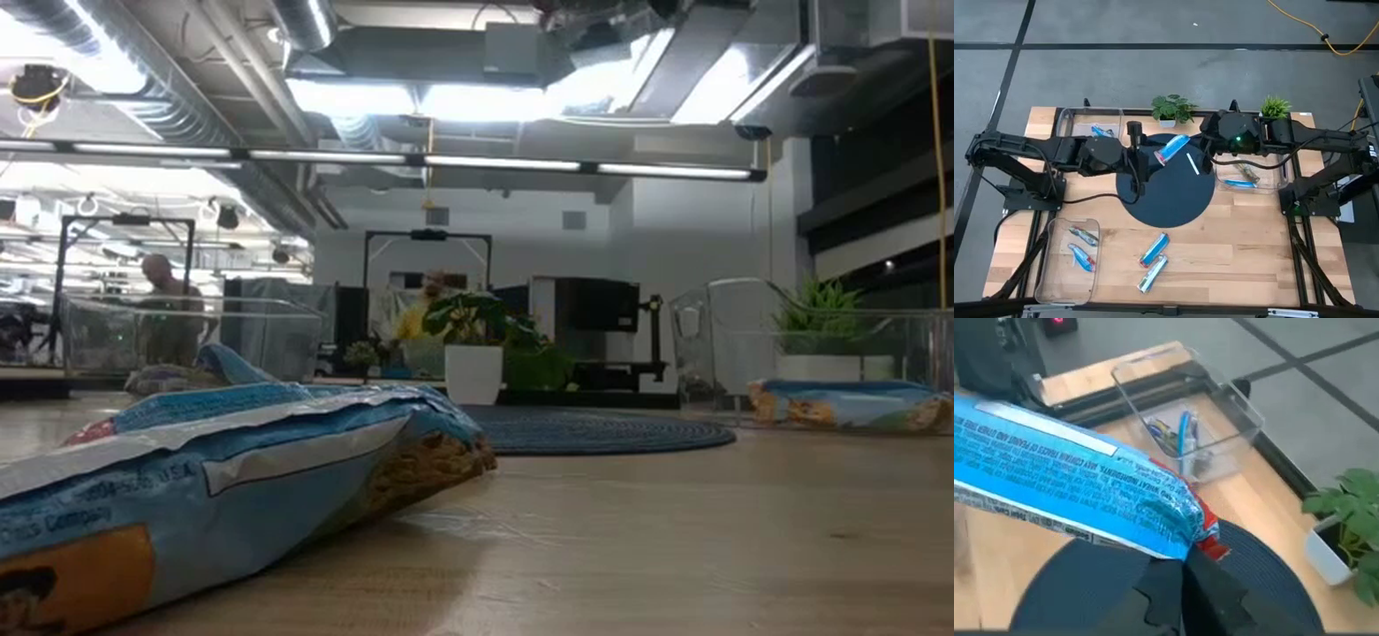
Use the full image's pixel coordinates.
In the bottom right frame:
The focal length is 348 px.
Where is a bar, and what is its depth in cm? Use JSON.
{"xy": [1029, 464], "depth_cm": 10.3}
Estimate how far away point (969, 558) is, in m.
0.497
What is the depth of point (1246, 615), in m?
0.062
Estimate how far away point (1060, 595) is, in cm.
45.6
